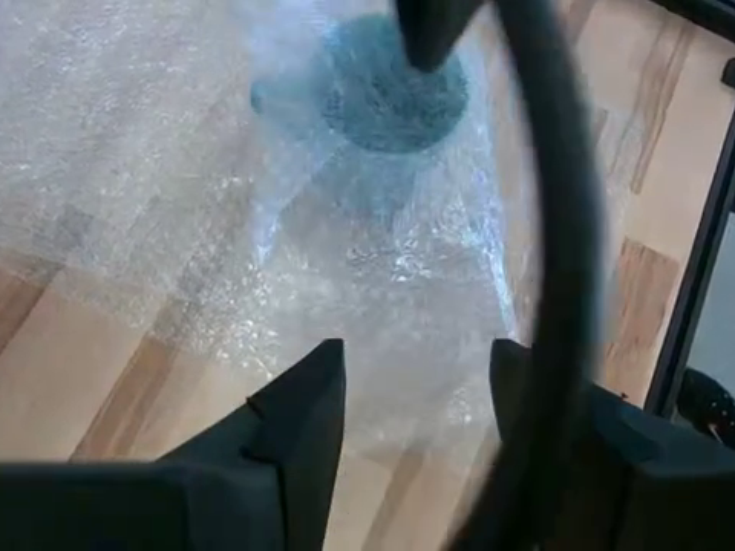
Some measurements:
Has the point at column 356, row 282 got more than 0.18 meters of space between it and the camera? yes
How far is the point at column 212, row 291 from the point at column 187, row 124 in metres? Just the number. 0.122
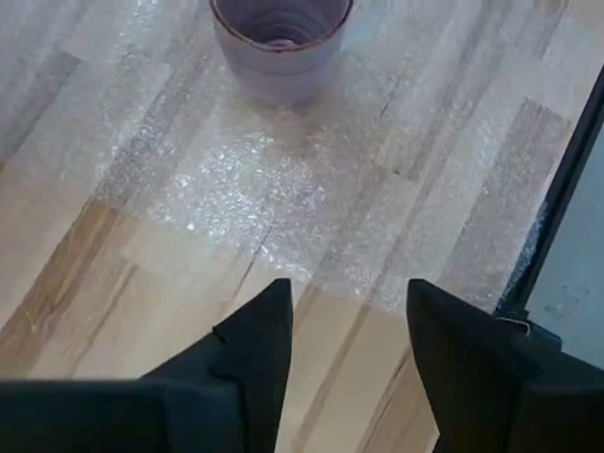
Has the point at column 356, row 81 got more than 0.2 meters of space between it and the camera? yes
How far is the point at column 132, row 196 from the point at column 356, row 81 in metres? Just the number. 0.202
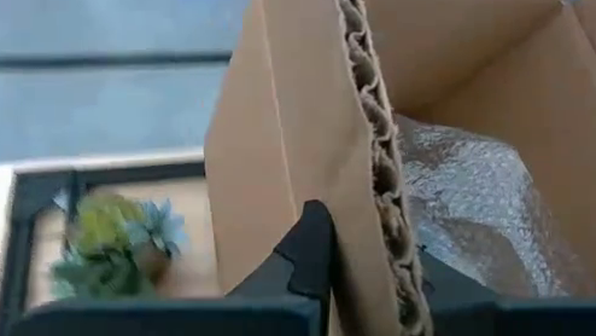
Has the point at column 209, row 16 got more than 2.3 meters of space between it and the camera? no
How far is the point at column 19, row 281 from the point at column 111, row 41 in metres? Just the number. 1.507
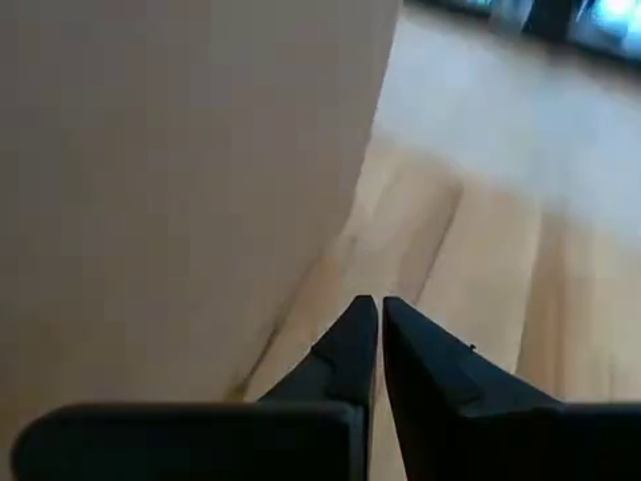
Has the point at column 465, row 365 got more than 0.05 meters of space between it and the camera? yes
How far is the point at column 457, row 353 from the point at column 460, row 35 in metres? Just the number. 0.567
